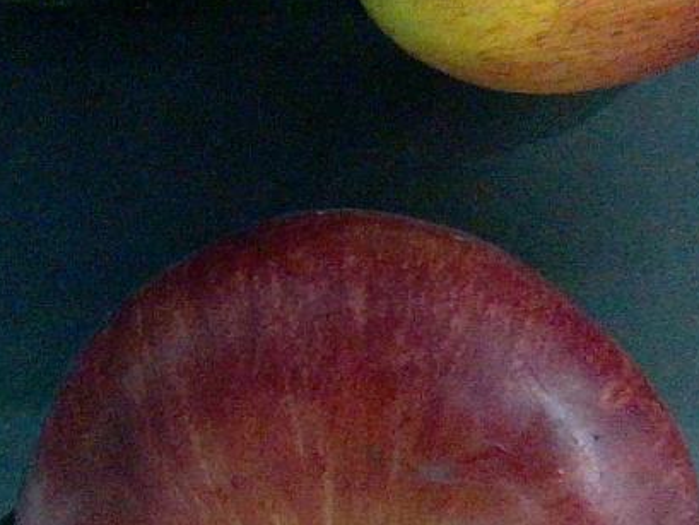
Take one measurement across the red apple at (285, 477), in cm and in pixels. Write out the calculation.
Real size ≈ 7.0 cm
Edges: (26, 477), (696, 477)
Apparent size = 696 - 26 = 670 px
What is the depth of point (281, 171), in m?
0.132
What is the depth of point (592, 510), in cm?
6.3
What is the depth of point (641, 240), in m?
0.134
